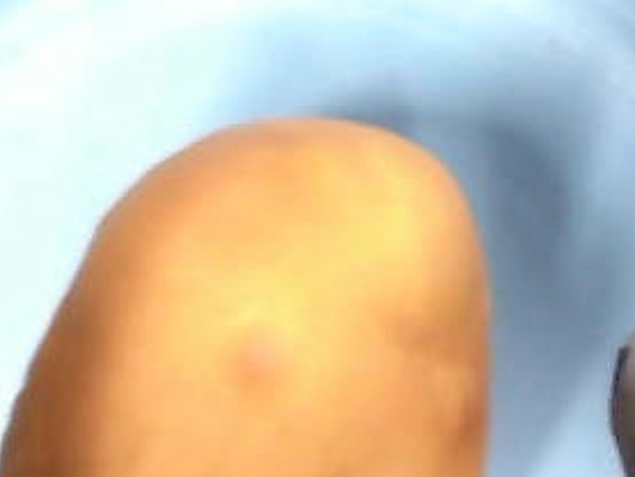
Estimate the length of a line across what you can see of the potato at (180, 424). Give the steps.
Real size ~ 5.5 cm
Endpoints: (10, 424), (487, 424)
Size in pixels = 487 - 10 = 477 px
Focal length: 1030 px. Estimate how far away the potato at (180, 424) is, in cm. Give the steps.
Distance from the camera = focal length * real size / size in pixels = 1030 * 5.5 / 477 = 11.9 cm
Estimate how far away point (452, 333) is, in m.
0.117
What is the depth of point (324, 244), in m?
0.115
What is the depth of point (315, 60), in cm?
17.0
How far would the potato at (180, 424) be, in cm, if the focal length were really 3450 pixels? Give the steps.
Distance from the camera = focal length * real size / size in pixels = 3450 * 5.5 / 477 = 39.8 cm
